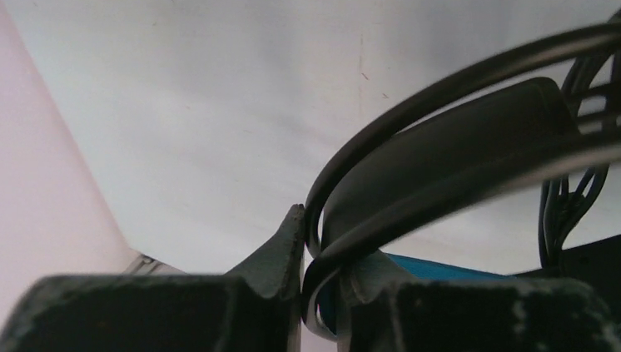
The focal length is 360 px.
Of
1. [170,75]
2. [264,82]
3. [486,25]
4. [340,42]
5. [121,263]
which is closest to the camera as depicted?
[486,25]

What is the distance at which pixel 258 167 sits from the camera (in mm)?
345

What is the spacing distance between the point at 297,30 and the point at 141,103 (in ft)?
0.675

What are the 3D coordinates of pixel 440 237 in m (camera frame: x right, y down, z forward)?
(0.109, 0.051, 0.294)

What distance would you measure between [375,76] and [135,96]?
25.6 centimetres

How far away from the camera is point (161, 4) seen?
283 millimetres

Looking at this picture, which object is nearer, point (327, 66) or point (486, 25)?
point (486, 25)

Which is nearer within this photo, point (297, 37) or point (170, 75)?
point (297, 37)

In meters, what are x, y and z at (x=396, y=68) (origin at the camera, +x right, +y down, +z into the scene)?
(0.056, -0.069, 0.227)

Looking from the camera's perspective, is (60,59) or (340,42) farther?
(60,59)

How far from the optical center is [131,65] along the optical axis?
0.341 meters

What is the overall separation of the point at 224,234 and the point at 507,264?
31.1 centimetres

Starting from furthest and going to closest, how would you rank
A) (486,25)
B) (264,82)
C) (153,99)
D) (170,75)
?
1. (153,99)
2. (170,75)
3. (264,82)
4. (486,25)

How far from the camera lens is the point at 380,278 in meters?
0.080

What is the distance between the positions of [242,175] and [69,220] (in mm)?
314

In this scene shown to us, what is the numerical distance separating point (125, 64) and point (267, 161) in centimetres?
16.5

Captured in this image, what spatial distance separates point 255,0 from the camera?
24.4 cm

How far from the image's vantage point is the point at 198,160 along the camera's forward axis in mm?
380

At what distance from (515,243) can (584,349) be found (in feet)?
0.891

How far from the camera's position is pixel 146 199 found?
1.589ft

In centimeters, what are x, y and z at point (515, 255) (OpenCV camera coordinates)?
(15.9, 6.1, 27.0)

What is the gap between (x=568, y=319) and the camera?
31 mm

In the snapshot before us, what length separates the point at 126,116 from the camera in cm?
39.4
